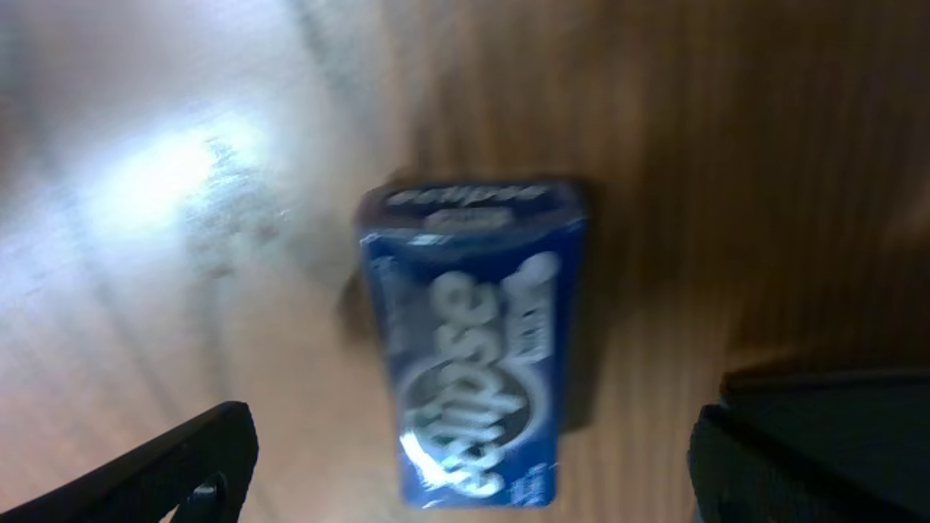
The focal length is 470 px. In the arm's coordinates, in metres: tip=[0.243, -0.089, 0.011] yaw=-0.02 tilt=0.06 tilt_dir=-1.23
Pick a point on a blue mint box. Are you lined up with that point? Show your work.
Blue mint box: at (470, 244)
Going straight down, the gripper lands at: (463, 417)
Gap right in the image ≈ 0.001 m
Gap up in the image ≈ 0.040 m
Image right, in the arm's axes = (cos(yaw), sin(yaw)) = (cos(-0.02), sin(-0.02)) = (1.000, -0.020)
Image up, in the arm's axes = (-sin(yaw), cos(yaw)) = (0.020, 1.000)
Move = gap right * image right + gap up * image up = 0.001 * (1.000, -0.020) + 0.040 * (0.020, 1.000) = (0.002, 0.040) m
Goal = tip + move = (0.243, -0.089) + (0.002, 0.040) = (0.245, -0.049) m
Distance to move = sqrt(0.002^2 + 0.040^2) = 0.040 m
Lined up (within 0.02 m)? 0.040 >= 0.02, so no
